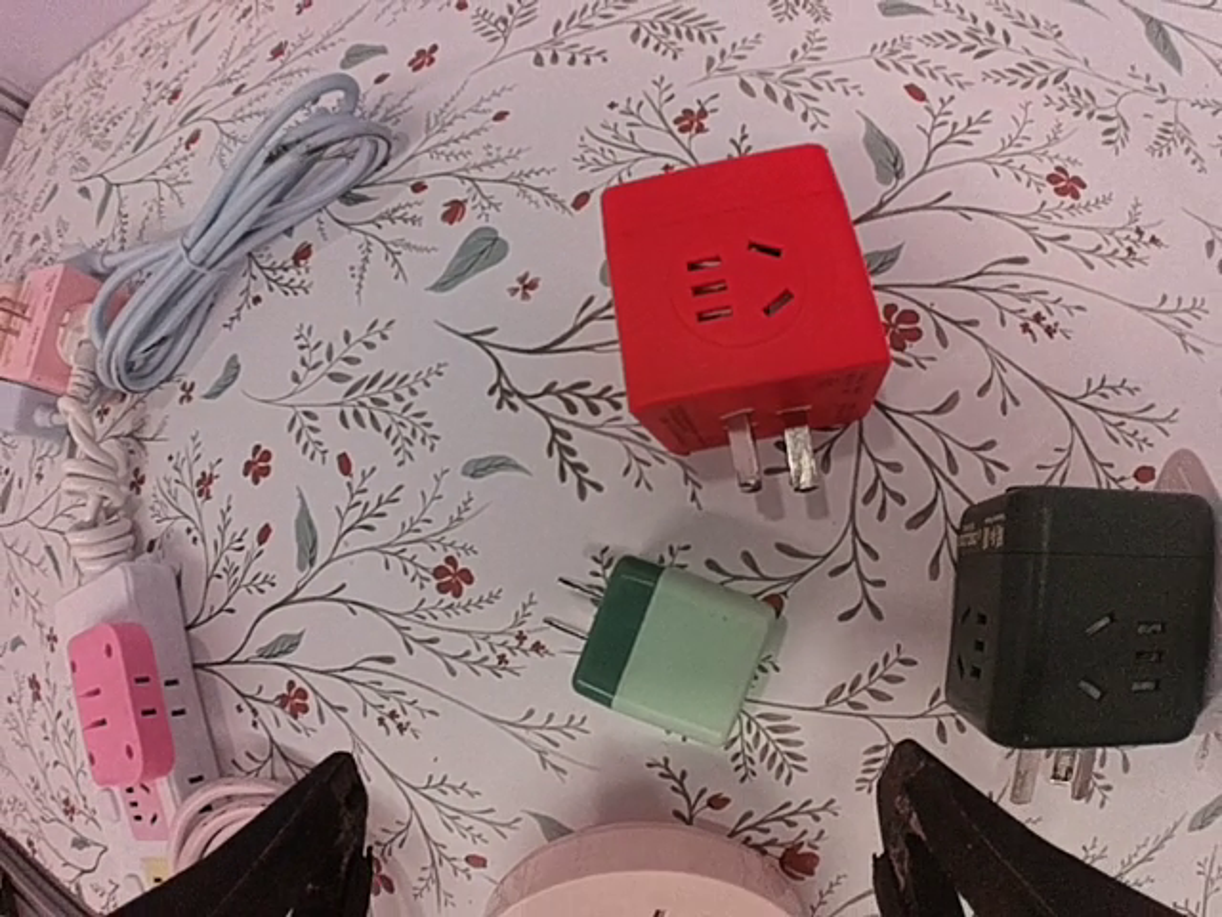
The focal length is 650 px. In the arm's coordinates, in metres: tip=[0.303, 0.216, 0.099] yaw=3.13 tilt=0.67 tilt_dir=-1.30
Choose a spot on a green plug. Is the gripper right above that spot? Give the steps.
Green plug: pixel (676, 640)
Where the gripper would land: (679, 714)
Gap right in the picture: about 0.000 m
Gap up in the picture: about 0.019 m
Picture right, in the arm's axes = (cos(yaw), sin(yaw)) = (cos(3.13), sin(3.13)) = (-1.000, 0.012)
Picture up, in the arm's axes = (-sin(yaw), cos(yaw)) = (-0.012, -1.000)
Move = gap right * picture right + gap up * picture up = 0.000 * (-1.000, 0.012) + 0.019 * (-0.012, -1.000) = (0.000, -0.019) m
Goal = tip + move = (0.303, 0.216) + (0.000, -0.019) = (0.303, 0.197) m
Length of the move = sqrt(0.000^2 + (-0.019)^2) = 0.019 m
Lined up (within 0.02 m)? 0.019 < 0.02, so yes
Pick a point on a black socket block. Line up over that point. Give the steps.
Black socket block: pixel (1083, 587)
Where the gripper would land: (679, 714)
Gap right in the picture: about 0.093 m
Gap up in the picture: about 0.026 m
Picture right, in the arm's axes = (cos(yaw), sin(yaw)) = (cos(3.13), sin(3.13)) = (-1.000, 0.012)
Picture up, in the arm's axes = (-sin(yaw), cos(yaw)) = (-0.012, -1.000)
Move = gap right * picture right + gap up * picture up = 0.093 * (-1.000, 0.012) + 0.026 * (-0.012, -1.000) = (-0.093, -0.025) m
Goal = tip + move = (0.303, 0.216) + (-0.093, -0.025) = (0.210, 0.191) m
Length of the move = sqrt((-0.093)^2 + (-0.025)^2) = 0.096 m
Lined up to begin with (within 0.02 m)? 0.096 >= 0.02, so no
